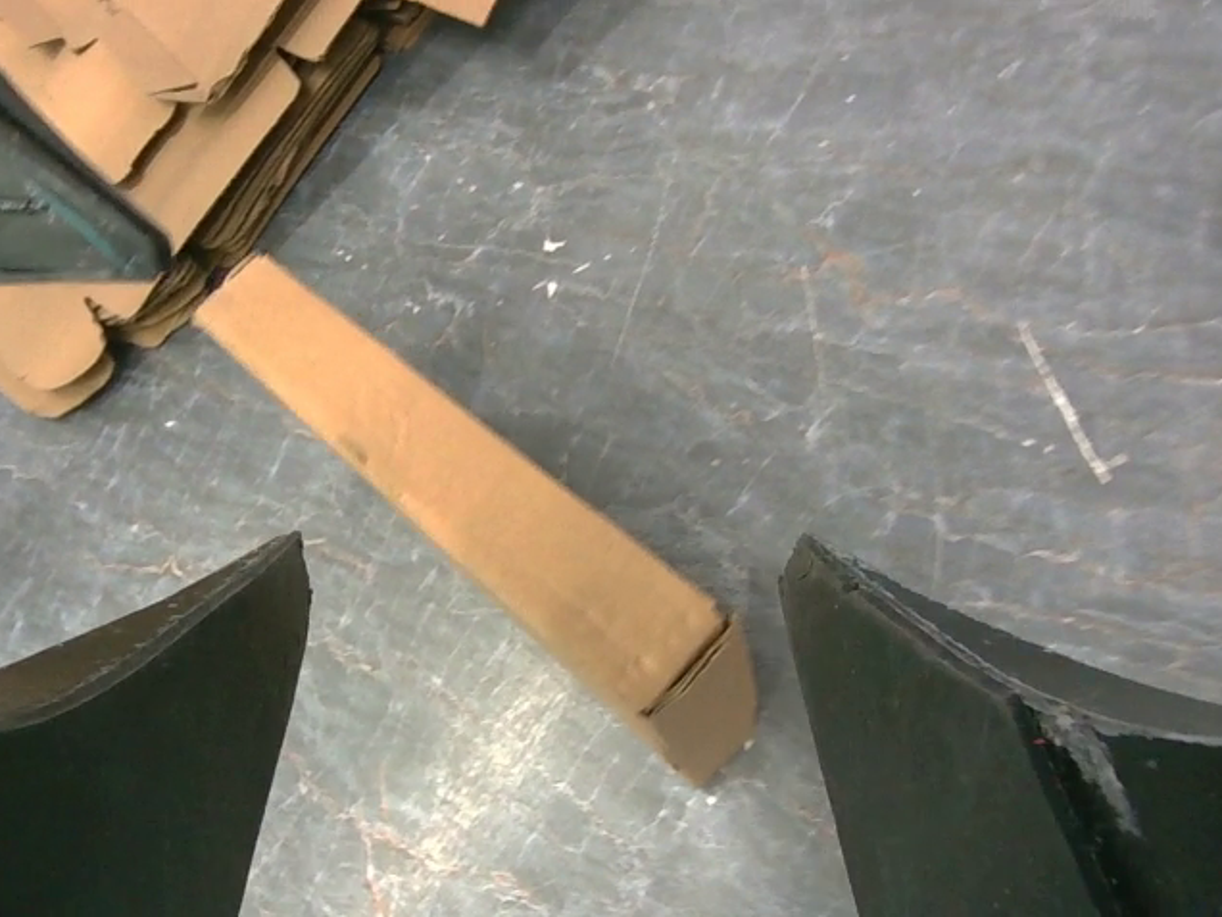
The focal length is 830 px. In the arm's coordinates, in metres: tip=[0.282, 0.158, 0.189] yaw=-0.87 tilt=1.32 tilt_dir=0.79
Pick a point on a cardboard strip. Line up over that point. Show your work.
Cardboard strip: pixel (621, 619)
Going straight down, the gripper lands at: (613, 613)
Gap right in the picture ~ 0.002 m
Gap up in the picture ~ -0.001 m
Picture right, in the arm's axes = (cos(yaw), sin(yaw)) = (cos(-0.87), sin(-0.87)) = (0.645, -0.764)
Picture up, in the arm's axes = (-sin(yaw), cos(yaw)) = (0.764, 0.645)
Move = gap right * picture right + gap up * picture up = 0.002 * (0.645, -0.764) + (-0.001) * (0.764, 0.645) = (0.001, -0.002) m
Target = tip + move = (0.282, 0.158) + (0.001, -0.002) = (0.283, 0.156) m
Distance to move = sqrt(0.001**2 + (-0.002)**2) = 0.002 m
Lined up before moving (within 0.02 m)? 0.002 < 0.02, so yes
